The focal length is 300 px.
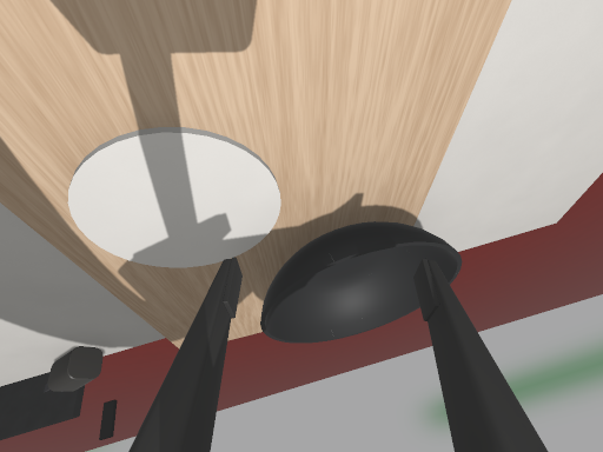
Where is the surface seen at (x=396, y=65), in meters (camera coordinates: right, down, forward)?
(0.040, -0.068, 0.130)

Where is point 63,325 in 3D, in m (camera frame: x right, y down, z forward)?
(-0.178, 0.074, 0.228)

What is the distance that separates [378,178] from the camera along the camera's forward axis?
18.3 cm

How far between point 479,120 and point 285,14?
4.82 inches

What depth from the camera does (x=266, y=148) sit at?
0.147m

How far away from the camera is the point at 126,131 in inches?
4.86

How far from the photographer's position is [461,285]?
2501 millimetres

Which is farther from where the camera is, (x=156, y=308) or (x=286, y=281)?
(x=156, y=308)

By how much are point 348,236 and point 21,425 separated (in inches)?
61.35

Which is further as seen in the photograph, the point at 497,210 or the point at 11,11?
the point at 497,210

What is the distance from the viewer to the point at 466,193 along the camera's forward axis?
0.728ft

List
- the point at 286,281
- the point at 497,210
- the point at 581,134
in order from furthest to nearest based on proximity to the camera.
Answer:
the point at 497,210 > the point at 581,134 > the point at 286,281

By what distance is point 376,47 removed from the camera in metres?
0.122

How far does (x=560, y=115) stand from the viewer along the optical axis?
181mm

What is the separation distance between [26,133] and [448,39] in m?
0.170

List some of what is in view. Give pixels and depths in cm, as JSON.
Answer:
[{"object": "bowl", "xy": [352, 281], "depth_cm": 27.3}, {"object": "plug", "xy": [74, 370], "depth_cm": 24.7}, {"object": "coaster", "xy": [173, 197], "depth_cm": 15.1}]

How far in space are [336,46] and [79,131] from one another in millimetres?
105

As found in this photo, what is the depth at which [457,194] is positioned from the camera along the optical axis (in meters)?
0.220
